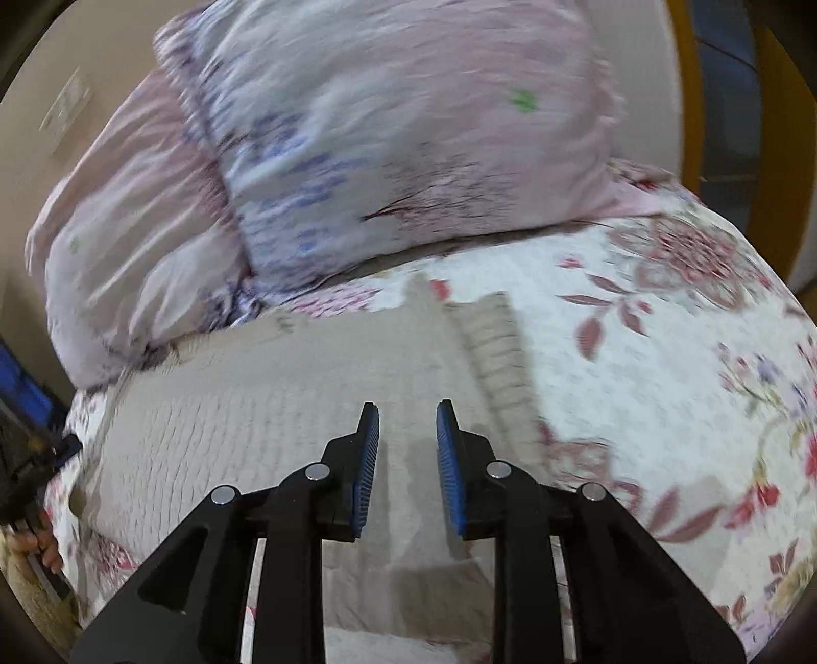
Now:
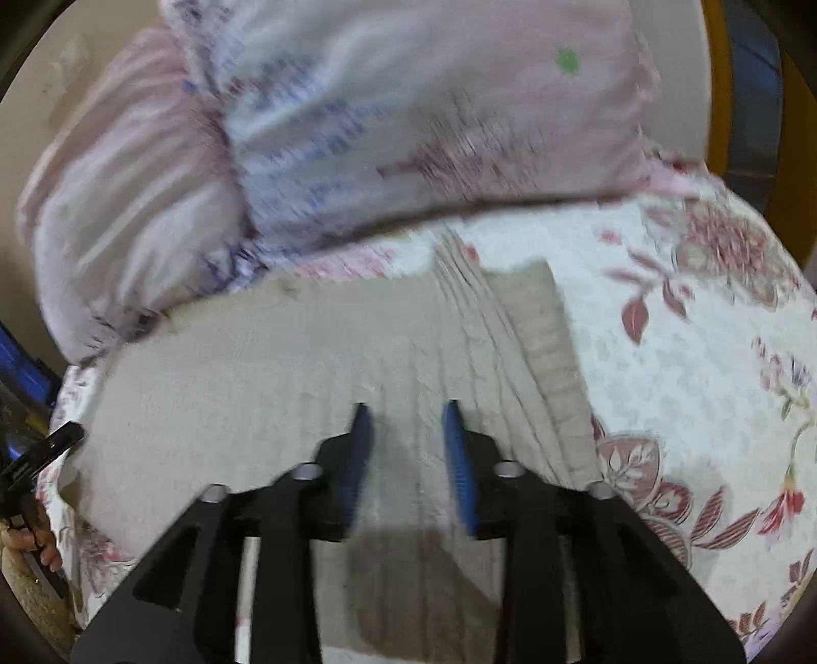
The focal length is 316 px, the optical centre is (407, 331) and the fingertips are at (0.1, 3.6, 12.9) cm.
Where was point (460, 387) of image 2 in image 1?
[428, 404]
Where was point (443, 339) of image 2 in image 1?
[414, 363]
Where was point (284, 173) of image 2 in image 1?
[275, 219]
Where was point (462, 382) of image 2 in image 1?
[429, 400]
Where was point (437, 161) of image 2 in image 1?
[412, 204]
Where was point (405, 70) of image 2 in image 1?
[379, 123]
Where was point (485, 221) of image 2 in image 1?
[458, 255]
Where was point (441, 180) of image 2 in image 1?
[417, 221]
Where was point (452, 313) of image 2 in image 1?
[421, 340]
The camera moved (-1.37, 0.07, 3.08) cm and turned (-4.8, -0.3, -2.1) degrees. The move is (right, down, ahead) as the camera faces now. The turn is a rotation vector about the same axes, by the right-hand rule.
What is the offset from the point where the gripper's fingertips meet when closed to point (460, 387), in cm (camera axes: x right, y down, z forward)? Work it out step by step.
Match in image 1: (428, 404)
Lens distortion: small
With the camera's turn undone = (428, 404) rotated by (4.8, 0.3, 2.1) degrees = (427, 377)
Parallax in x = 427 - 460 = -33 px
Pixels from centre = 427 - 407 = 20 px
Depth = (focal length · move right - pixels from centre · move ahead) / parallax = (316 · (-1.37) - 20 · 3.08) / (-33) = (-432.92 - 61.6) / (-33) = -494.52 / (-33) = 15.0 cm
Right of the camera = (x - centre x) · depth / focal length = (460 - 407) · 15.0 / 316 = 2.5 cm
Down from the camera = (y - centre y) · depth / focal length = (387 - 331) · 15.0 / 316 = 2.7 cm
Offset = (right, down, depth) - fingertips = (2.5, 2.7, 15.0) - (0.1, 3.6, 12.9) = (2.4, -0.9, 2.1) cm
Between the fingers? no
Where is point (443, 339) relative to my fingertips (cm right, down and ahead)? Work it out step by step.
Match in image 1: (414, 363)
Lens distortion: small
With the camera's turn undone = (414, 363) rotated by (4.8, 0.3, 2.1) degrees = (415, 337)
Parallax in x = 415 - 443 = -28 px
Pixels from centre = 415 - 407 = 8 px
Depth = (focal length · move right - pixels from centre · move ahead) / parallax = (316 · (-1.37) - 8 · 3.08) / (-28) = (-432.92 - 24.64) / (-28) = -457.56 / (-28) = 16.3 cm
Right of the camera = (x - centre x) · depth / focal length = (443 - 407) · 16.3 / 316 = 1.9 cm
Down from the camera = (y - centre y) · depth / focal length = (339 - 331) · 16.3 / 316 = 0.4 cm
Offset = (right, down, depth) - fingertips = (1.9, 0.4, 16.3) - (0.1, 3.6, 12.9) = (1.8, -3.2, 3.4) cm
Between the fingers? no
